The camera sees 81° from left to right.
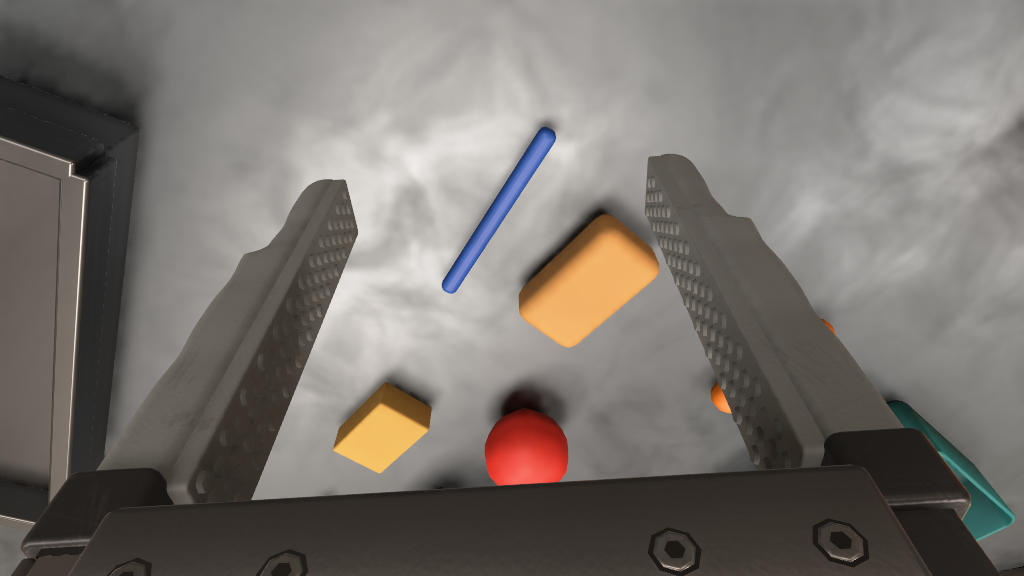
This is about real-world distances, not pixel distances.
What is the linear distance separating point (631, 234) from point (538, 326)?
0.245 ft

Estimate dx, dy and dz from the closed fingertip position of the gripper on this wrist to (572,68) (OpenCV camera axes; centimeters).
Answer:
(3.3, -8.2, 12.9)

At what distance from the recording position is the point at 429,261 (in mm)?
357

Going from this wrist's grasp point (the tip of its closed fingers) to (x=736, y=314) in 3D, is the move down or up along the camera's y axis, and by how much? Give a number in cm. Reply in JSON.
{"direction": "down", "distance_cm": 3.0}

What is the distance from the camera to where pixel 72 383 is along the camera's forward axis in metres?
0.327

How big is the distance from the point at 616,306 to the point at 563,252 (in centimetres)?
4.3

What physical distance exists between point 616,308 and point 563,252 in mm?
44

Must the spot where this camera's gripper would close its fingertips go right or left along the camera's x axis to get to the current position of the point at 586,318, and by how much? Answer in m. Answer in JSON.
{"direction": "right", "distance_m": 0.047}

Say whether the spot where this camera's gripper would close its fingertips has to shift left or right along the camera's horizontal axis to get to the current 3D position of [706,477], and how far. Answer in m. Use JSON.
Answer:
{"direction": "right", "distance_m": 0.024}

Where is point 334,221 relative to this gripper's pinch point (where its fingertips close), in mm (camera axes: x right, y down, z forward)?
(-40, 9, -16)

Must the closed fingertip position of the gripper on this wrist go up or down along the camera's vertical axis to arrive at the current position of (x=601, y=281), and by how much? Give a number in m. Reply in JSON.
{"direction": "down", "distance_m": 0.022}

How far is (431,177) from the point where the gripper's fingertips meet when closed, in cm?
16.9

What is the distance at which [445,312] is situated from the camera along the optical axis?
0.378 meters

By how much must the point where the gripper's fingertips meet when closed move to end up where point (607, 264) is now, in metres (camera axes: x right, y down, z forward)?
(0.055, 0.013, 0.161)

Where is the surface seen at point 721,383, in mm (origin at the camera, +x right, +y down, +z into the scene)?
(37, 17, 108)

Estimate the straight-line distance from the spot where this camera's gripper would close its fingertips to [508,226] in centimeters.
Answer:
17.8

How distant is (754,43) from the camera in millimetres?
290

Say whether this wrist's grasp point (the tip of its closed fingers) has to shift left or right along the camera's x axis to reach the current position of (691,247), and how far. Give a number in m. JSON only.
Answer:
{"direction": "right", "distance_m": 0.041}

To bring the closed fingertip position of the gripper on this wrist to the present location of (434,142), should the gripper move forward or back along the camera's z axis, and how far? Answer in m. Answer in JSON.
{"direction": "forward", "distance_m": 0.149}

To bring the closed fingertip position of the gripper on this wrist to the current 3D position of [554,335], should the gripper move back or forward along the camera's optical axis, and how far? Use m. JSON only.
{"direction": "forward", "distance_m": 0.189}
